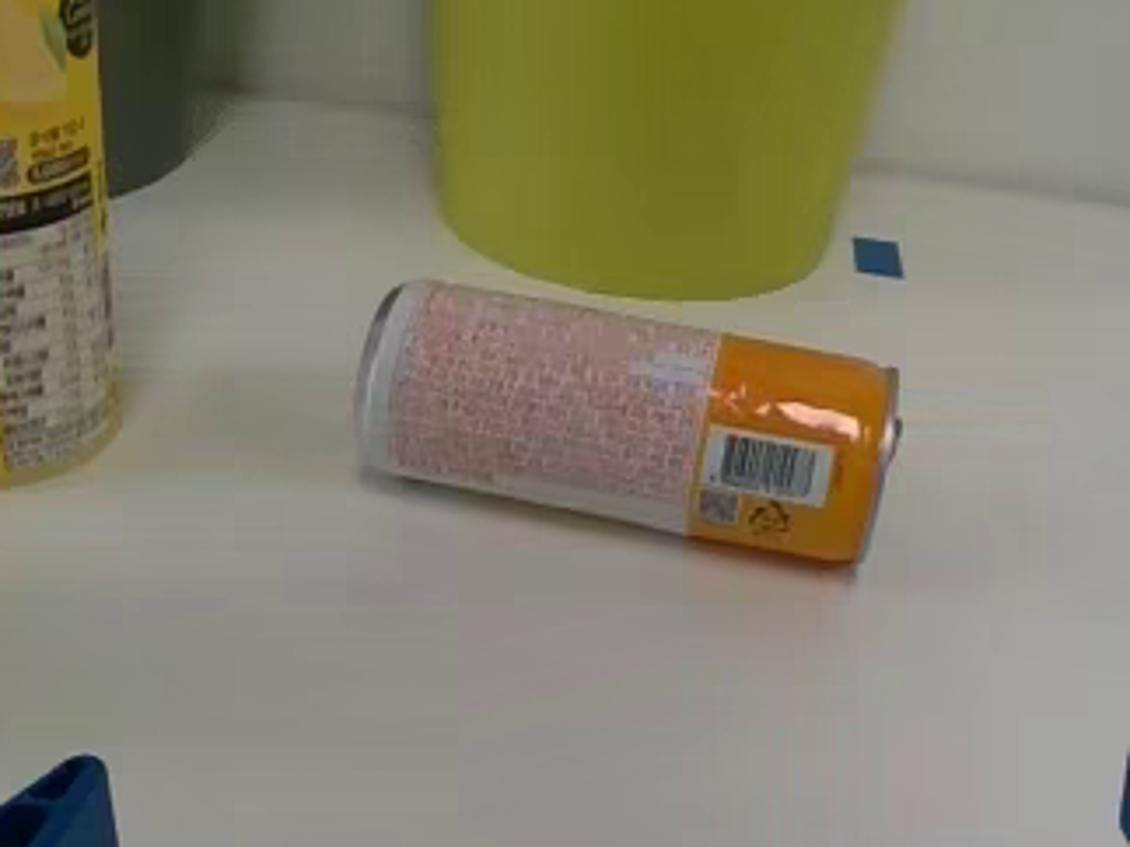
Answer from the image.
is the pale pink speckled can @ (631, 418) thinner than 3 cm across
No
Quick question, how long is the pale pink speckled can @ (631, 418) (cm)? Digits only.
13.2
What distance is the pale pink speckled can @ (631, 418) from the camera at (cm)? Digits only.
33.6
